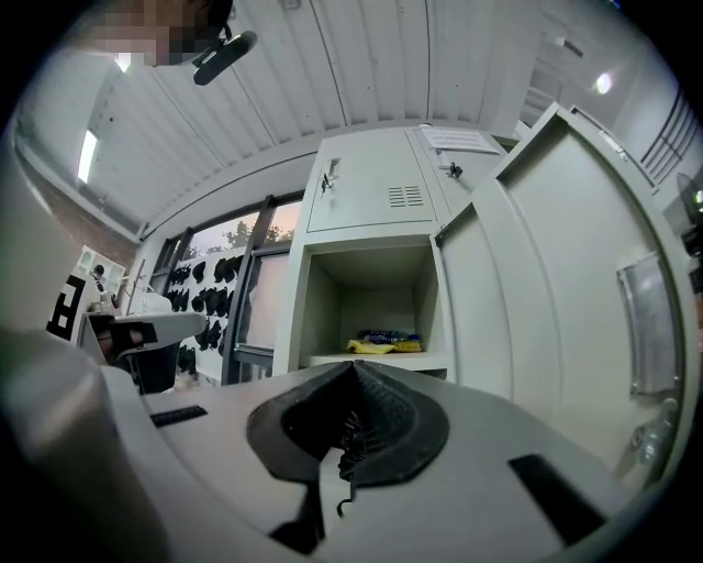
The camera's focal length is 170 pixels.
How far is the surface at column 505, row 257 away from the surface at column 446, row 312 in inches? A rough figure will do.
4
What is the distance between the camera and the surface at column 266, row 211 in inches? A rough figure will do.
59
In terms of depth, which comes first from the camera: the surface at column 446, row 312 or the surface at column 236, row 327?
surface at column 446, row 312
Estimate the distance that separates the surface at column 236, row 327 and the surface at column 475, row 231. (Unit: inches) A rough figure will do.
57
